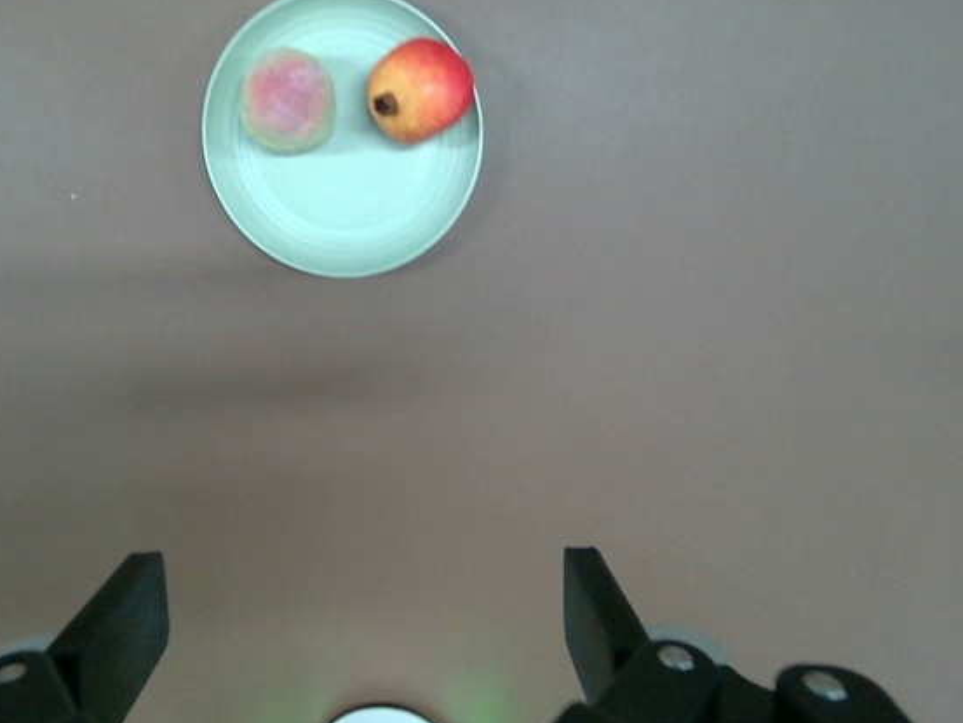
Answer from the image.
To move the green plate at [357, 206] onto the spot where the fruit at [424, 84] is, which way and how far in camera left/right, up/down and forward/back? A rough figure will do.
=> Right: 5 cm; up: 7 cm; back: 9 cm.
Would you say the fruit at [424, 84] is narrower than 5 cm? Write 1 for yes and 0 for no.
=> 0
